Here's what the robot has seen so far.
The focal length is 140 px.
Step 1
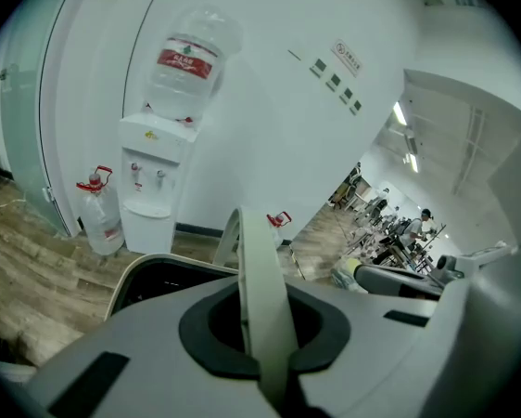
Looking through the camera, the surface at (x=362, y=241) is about 1.74 m away.
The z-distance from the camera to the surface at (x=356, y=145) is 0.91 m.
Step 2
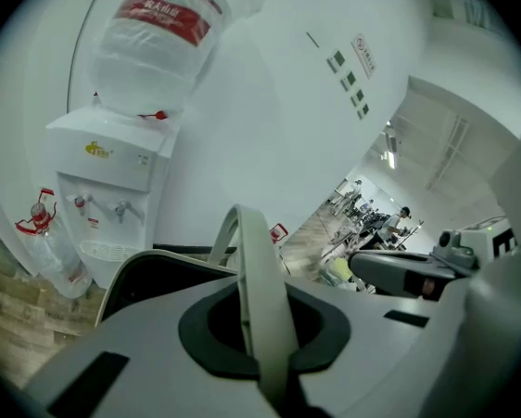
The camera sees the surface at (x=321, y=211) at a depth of 3.93 m.
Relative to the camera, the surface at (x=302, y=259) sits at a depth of 1.66 m.
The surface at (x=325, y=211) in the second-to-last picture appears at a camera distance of 3.24 m.
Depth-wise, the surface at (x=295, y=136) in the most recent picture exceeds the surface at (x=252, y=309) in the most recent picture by 0.55 m.
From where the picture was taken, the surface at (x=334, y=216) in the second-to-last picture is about 3.37 m away.
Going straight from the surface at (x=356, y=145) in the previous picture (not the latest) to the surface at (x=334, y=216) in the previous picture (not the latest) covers 2.80 m.
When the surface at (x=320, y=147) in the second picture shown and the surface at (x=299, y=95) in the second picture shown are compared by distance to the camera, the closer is the surface at (x=299, y=95) in the second picture shown.
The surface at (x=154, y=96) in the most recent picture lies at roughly 0.20 m from the camera.
